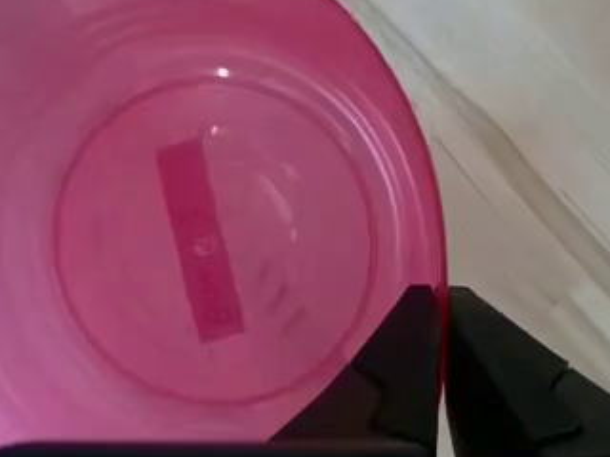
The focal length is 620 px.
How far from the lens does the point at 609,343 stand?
0.202m

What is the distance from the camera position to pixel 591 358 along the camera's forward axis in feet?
0.668

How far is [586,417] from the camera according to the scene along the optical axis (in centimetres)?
5.9

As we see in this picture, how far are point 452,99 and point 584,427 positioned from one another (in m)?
0.177

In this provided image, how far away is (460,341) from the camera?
0.083 metres

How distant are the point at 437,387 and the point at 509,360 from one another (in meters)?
0.010

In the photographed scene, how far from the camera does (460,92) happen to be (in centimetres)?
21.9

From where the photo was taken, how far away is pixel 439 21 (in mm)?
221

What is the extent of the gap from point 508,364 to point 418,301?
25mm

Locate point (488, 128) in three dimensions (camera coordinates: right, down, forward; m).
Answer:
(0.066, -0.036, 0.215)

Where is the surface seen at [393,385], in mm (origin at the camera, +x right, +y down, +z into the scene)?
(10, 18, 69)

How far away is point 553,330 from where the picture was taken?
20.8 centimetres

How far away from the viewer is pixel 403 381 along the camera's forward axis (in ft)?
0.230

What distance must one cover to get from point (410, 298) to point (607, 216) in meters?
0.135

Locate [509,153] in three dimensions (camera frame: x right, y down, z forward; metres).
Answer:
(0.073, -0.027, 0.213)

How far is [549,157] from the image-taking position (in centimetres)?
20.8

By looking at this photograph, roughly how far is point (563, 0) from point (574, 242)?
85mm

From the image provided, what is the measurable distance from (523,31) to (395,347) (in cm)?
16.9
